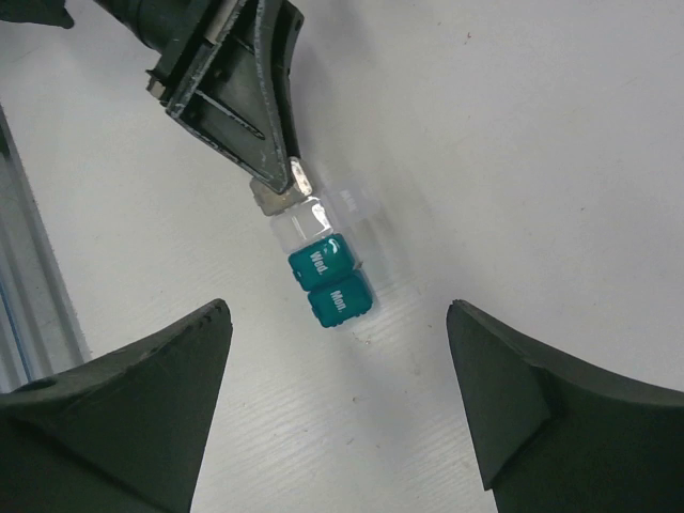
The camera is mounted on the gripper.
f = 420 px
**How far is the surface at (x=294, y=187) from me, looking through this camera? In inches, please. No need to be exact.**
11 inches

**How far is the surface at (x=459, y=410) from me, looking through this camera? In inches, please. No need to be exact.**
12 inches

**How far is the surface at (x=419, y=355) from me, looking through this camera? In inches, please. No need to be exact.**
12 inches

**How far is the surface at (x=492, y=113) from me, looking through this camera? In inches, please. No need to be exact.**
13 inches

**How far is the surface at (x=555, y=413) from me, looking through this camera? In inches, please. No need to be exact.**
3 inches

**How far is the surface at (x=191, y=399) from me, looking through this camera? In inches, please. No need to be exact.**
4 inches

